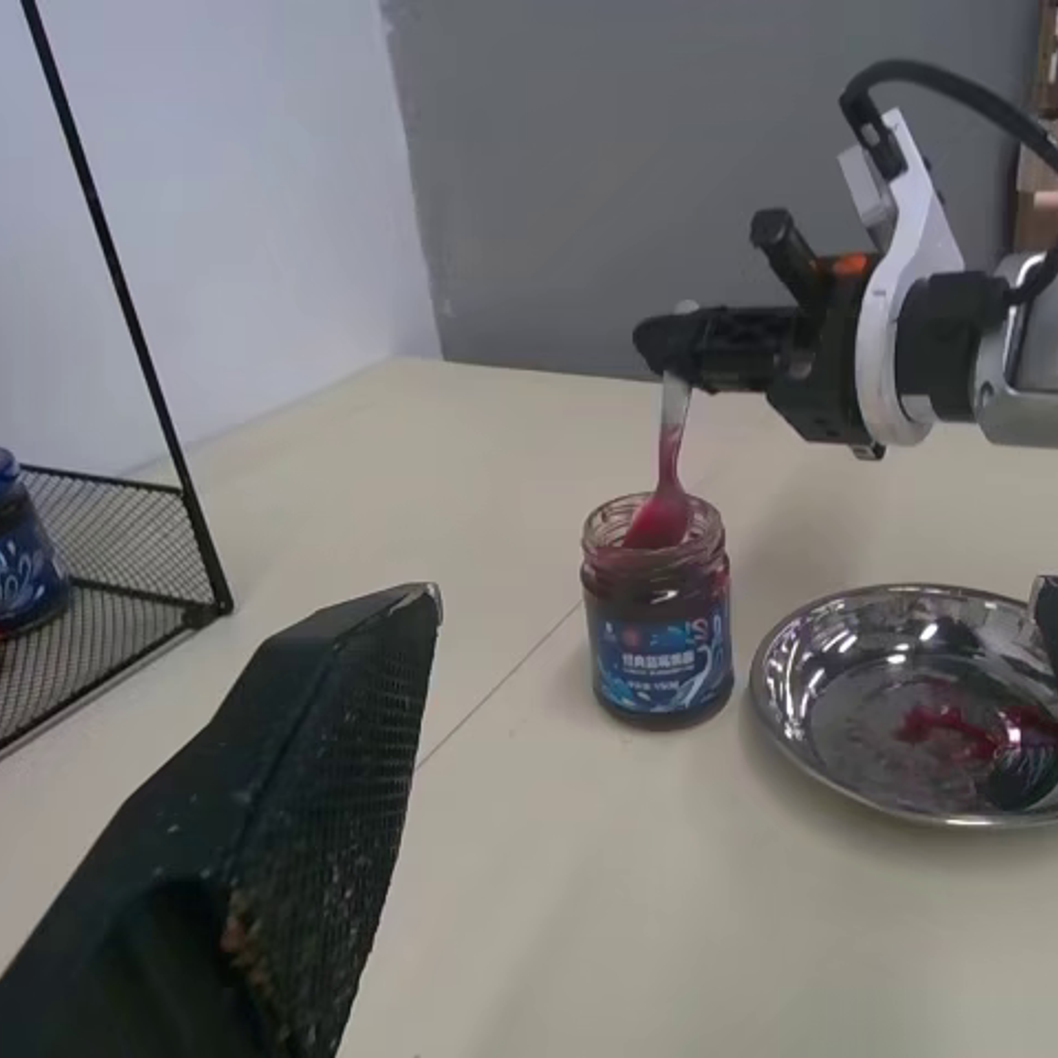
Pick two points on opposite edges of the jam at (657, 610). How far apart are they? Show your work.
Real size ≈ 5.3 cm
Edges: (586, 614), (727, 608)
Size in the image = sqrt((727 - 586)^2 + (614 - 608)^2) = 141 px
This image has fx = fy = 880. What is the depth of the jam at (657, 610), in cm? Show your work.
Distance = focal length * real size / size in the image = 880 * 5.3 / 141 = 33.1 cm
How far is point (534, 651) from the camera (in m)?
0.405
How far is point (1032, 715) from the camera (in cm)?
32.9
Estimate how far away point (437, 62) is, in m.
0.802
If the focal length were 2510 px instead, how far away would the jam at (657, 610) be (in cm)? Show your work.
Distance = focal length * real size / size in the image = 2510 * 5.3 / 141 = 94.3 cm
